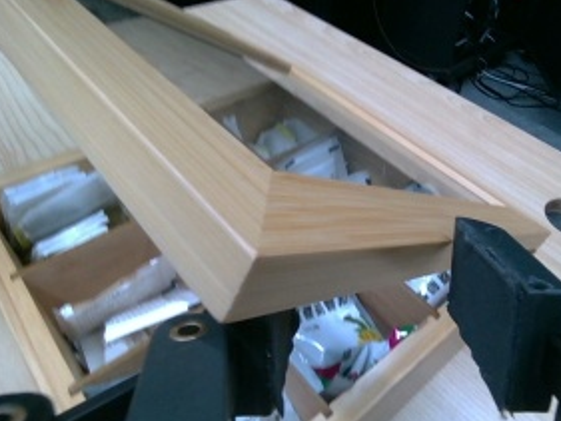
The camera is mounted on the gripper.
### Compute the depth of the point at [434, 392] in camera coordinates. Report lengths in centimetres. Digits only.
24.5

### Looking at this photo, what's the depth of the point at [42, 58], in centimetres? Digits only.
11.0

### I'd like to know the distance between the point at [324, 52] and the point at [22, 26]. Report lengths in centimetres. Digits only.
46.4

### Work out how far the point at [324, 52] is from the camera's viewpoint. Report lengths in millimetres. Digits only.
545

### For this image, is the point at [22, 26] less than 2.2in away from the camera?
nope

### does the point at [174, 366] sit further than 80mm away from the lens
nope

